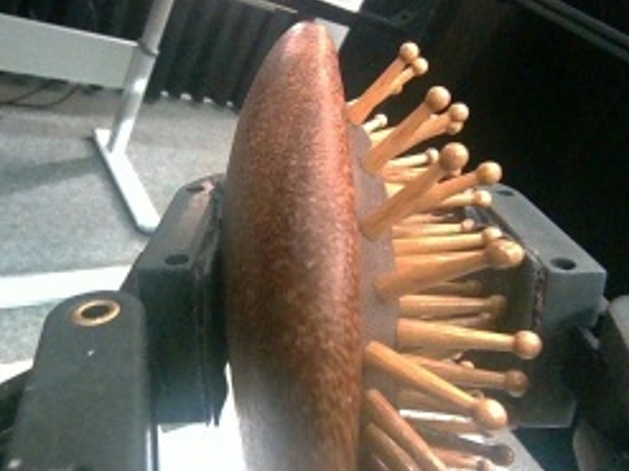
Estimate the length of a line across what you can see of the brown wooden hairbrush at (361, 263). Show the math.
Real size ≈ 4.5 cm
Opposite edges: (225, 266), (521, 261)
Apparent size = sqrt((521 - 225)^2 + (266 - 261)^2) = 296 px
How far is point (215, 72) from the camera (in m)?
2.339
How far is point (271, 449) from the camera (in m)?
0.073
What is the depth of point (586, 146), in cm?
113.0
